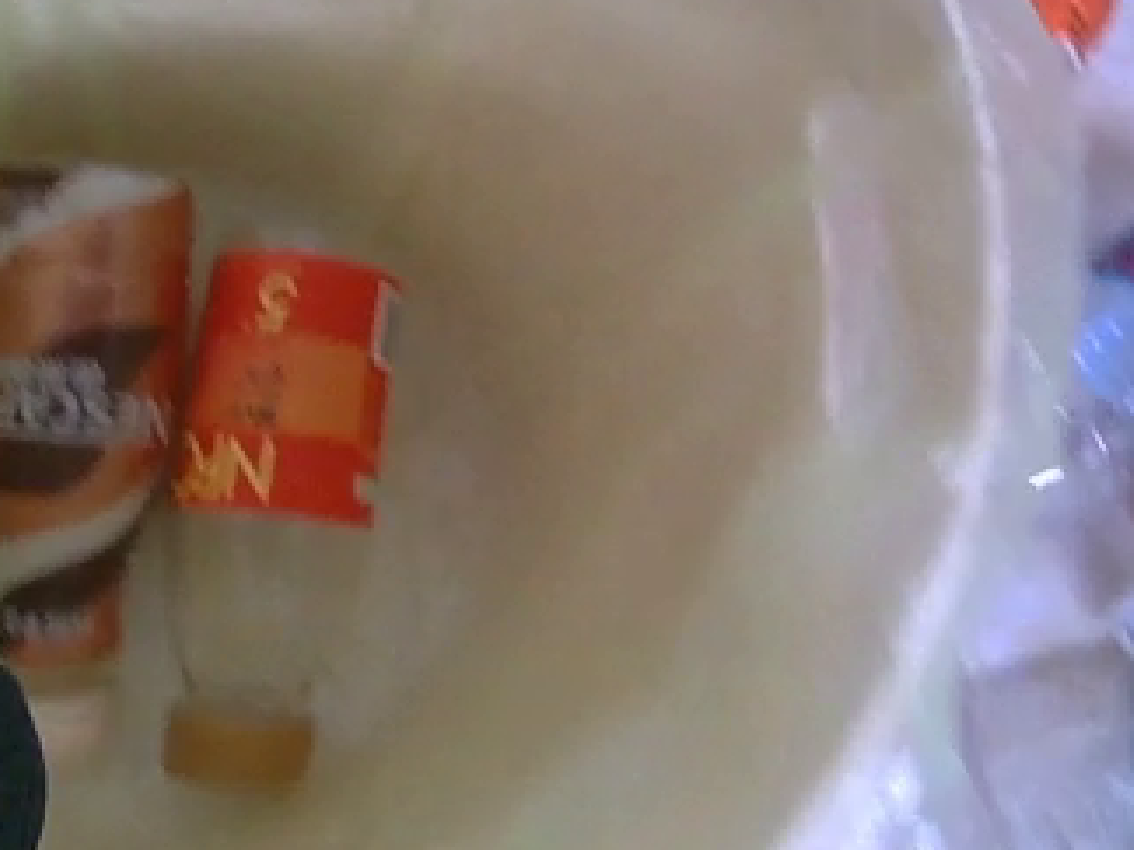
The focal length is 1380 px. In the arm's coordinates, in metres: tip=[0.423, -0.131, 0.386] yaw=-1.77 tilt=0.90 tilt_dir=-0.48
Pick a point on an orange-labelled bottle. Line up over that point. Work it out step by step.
Orange-labelled bottle: at (278, 404)
Going straight down, the gripper lands at: (325, 793)
Gap right in the picture ~ -0.025 m
Gap up in the picture ~ 0.101 m
Picture right, in the arm's axes = (cos(yaw), sin(yaw)) = (cos(-1.77), sin(-1.77)) = (-0.198, -0.980)
Picture up, in the arm's axes = (-sin(yaw), cos(yaw)) = (0.980, -0.198)
Move = gap right * picture right + gap up * picture up = -0.025 * (-0.198, -0.980) + 0.101 * (0.980, -0.198) = (0.104, 0.005) m
Goal = tip + move = (0.423, -0.131) + (0.104, 0.005) = (0.527, -0.126) m
Distance to move = sqrt(0.104**2 + 0.005**2) = 0.104 m
Already lined up (within 0.02 m)? 0.104 >= 0.02, so no
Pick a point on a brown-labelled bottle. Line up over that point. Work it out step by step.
Brown-labelled bottle: at (75, 386)
Going straight down, the gripper lands at: (325, 793)
Gap right in the picture ~ -0.078 m
Gap up in the picture ~ 0.100 m
Picture right, in the arm's axes = (cos(yaw), sin(yaw)) = (cos(-1.77), sin(-1.77)) = (-0.198, -0.980)
Picture up, in the arm's axes = (-sin(yaw), cos(yaw)) = (0.980, -0.198)
Move = gap right * picture right + gap up * picture up = -0.078 * (-0.198, -0.980) + 0.100 * (0.980, -0.198) = (0.113, 0.057) m
Goal = tip + move = (0.423, -0.131) + (0.113, 0.057) = (0.536, -0.074) m
Distance to move = sqrt(0.113**2 + 0.057**2) = 0.127 m
Already lined up (within 0.02 m)? 0.127 >= 0.02, so no
